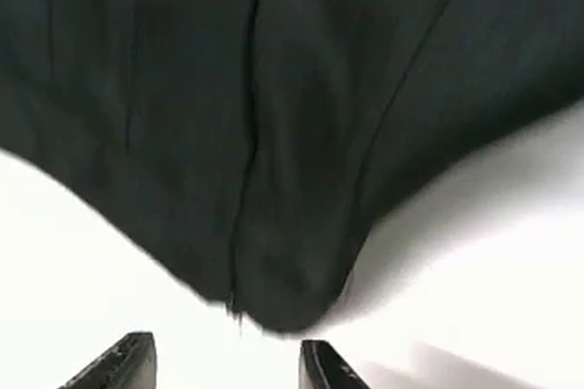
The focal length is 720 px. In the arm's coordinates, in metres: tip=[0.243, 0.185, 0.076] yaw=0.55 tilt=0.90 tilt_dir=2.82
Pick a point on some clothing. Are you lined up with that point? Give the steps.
Clothing: pixel (244, 35)
Going straight down, the gripper lands at: (376, 296)
Gap right in the picture ≈ -0.038 m
Gap up in the picture ≈ 0.070 m
Picture right, in the arm's axes = (cos(yaw), sin(yaw)) = (cos(0.55), sin(0.55)) = (0.853, 0.523)
Picture up, in the arm's axes = (-sin(yaw), cos(yaw)) = (-0.523, 0.853)
Move = gap right · picture right + gap up · picture up = -0.038 · (0.853, 0.523) + 0.070 · (-0.523, 0.853) = (-0.069, 0.040) m
New position = tip + move = (0.243, 0.185) + (-0.069, 0.040) = (0.174, 0.225) m
Distance to move = √((-0.069)² + 0.040²) = 0.080 m
Lined up (within 0.02 m)? 0.080 ≥ 0.02, so no
